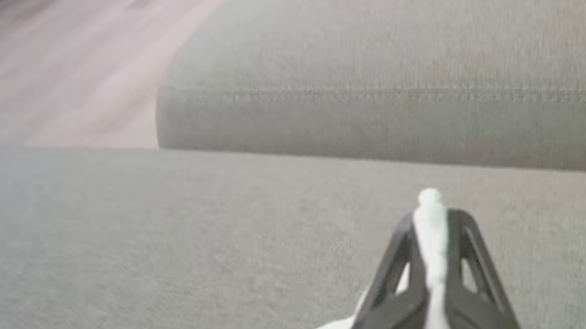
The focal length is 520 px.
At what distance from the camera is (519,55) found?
14.49 inches

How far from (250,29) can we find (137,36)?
1220mm

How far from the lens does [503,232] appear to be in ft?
0.70

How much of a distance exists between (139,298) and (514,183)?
0.19 meters

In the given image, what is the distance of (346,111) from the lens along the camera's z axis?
0.43 metres

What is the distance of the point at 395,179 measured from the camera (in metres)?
0.27

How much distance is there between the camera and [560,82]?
1.135 ft

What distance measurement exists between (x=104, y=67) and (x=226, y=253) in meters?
1.40

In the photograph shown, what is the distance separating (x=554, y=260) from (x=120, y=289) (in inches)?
7.68

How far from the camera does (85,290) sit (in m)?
0.27

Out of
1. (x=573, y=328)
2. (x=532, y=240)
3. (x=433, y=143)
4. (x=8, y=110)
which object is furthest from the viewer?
(x=8, y=110)

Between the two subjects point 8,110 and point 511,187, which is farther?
point 8,110

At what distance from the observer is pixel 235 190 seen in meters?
0.31

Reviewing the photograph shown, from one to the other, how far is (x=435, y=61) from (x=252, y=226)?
0.21 metres

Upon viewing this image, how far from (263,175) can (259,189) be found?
0.048 ft

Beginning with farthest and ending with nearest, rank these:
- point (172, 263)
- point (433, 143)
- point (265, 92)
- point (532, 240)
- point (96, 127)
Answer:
point (96, 127)
point (265, 92)
point (433, 143)
point (172, 263)
point (532, 240)

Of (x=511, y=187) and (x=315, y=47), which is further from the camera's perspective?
(x=315, y=47)

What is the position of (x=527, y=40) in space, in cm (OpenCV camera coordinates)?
(17.8, -9.8, 37.1)

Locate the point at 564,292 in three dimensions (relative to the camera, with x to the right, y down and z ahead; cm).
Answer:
(10.1, 4.9, 17.6)

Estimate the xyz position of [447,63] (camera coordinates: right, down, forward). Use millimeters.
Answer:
(119, -80, 393)

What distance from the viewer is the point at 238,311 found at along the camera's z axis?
224 mm

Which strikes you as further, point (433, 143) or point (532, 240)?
point (433, 143)

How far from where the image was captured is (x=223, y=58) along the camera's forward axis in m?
0.51
